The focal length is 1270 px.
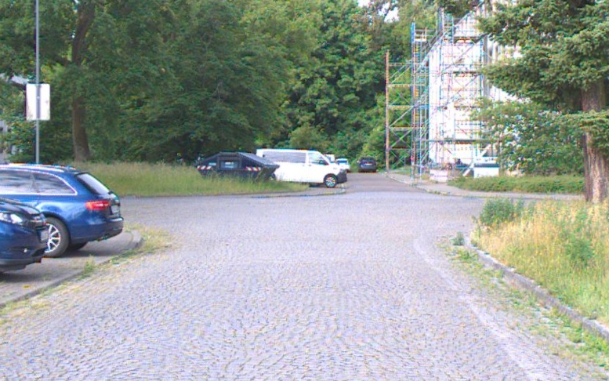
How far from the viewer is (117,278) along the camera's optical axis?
690 inches

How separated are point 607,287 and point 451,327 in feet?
8.09

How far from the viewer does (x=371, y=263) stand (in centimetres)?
1923

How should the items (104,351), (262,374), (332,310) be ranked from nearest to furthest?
1. (262,374)
2. (104,351)
3. (332,310)

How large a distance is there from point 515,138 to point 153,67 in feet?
71.9

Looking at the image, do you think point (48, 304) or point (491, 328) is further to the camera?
point (48, 304)

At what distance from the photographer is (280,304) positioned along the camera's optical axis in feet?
44.7

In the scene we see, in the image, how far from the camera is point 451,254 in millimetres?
22001

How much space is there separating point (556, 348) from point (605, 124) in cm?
1691

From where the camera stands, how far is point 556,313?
1335 cm

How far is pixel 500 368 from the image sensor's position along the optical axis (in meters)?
9.75

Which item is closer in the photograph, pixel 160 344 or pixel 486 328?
pixel 160 344

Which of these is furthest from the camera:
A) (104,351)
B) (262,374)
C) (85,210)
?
(85,210)

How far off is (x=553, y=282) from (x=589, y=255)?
63 cm

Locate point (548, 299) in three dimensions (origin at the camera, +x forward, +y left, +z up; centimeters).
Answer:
(1442, -279, -119)

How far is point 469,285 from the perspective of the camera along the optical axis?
16.2 meters

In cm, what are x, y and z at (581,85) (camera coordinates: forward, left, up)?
(2770, -614, 221)

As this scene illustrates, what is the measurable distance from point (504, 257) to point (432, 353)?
918 cm

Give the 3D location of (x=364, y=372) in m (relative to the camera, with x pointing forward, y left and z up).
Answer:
(9.21, -0.44, -1.26)

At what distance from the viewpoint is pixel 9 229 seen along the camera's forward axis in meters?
16.5

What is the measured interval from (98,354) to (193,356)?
29.7 inches

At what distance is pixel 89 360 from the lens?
9.75 metres

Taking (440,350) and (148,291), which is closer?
(440,350)
